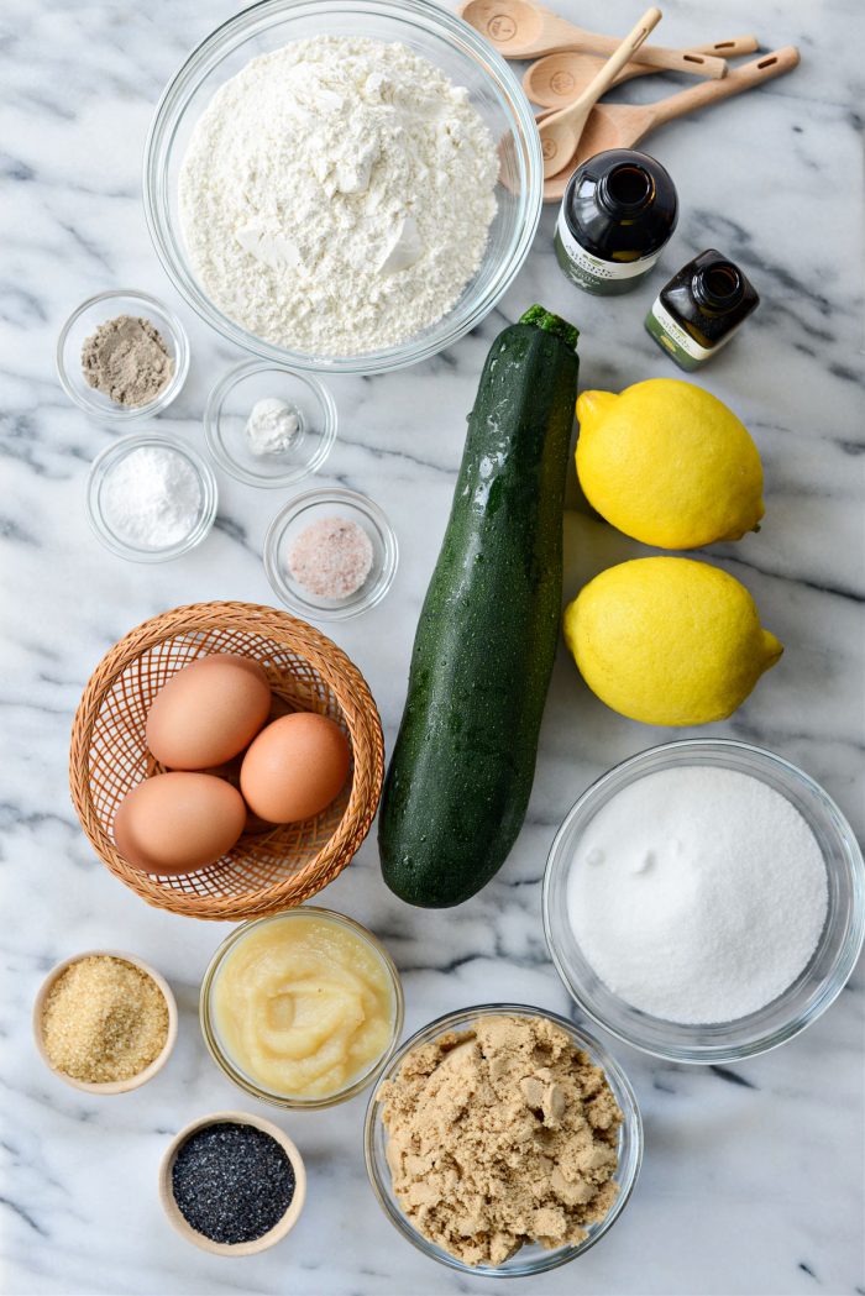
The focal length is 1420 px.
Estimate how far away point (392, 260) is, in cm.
59.8
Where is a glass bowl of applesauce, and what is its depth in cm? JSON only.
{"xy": [303, 1008], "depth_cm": 63.9}
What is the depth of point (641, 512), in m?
0.60
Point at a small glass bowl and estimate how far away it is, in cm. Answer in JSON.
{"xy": [527, 1252], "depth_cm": 62.3}
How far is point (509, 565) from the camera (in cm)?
61.0
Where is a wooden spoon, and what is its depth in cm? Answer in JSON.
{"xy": [658, 113], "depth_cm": 65.0}
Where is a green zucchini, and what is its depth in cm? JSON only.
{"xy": [488, 628], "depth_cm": 60.9}
